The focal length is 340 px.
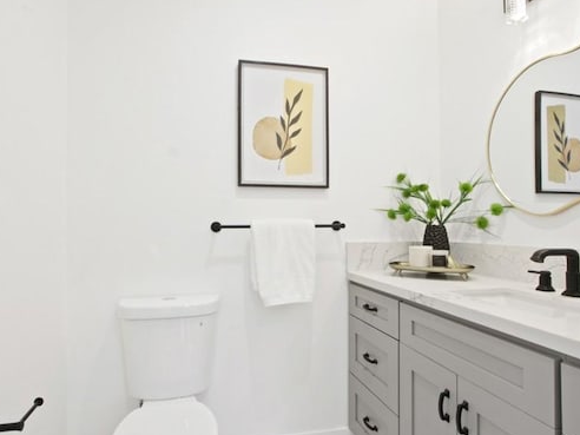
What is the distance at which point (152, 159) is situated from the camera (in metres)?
1.43

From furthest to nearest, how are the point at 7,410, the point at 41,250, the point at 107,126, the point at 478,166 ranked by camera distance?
the point at 478,166
the point at 107,126
the point at 41,250
the point at 7,410

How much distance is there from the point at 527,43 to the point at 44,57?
1.81 meters

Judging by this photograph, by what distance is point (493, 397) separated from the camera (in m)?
0.88

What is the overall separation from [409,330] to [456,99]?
3.81ft

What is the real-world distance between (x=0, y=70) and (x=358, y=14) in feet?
4.96

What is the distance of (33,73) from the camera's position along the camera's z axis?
1.07 m

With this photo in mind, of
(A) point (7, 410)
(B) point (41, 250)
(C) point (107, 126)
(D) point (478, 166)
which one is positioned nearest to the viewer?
(A) point (7, 410)

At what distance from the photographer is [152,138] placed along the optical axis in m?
1.43

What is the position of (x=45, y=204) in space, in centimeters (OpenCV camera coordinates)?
(-87, -5, 115)

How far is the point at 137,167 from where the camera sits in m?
1.41

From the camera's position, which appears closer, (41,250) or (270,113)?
(41,250)

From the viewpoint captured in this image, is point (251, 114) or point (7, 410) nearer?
point (7, 410)

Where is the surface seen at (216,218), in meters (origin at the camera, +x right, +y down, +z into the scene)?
(-0.33, 0.01, 1.49)

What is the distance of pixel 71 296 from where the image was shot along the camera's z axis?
1326 mm

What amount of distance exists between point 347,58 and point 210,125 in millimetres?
746

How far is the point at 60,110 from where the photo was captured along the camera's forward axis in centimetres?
128

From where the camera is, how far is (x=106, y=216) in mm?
1368

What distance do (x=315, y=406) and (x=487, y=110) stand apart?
61.0 inches

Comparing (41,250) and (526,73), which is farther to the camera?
(526,73)

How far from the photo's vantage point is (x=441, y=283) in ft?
4.45

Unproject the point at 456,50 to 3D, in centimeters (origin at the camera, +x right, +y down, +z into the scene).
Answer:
(80, -81, 173)

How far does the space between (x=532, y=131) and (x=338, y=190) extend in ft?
2.53
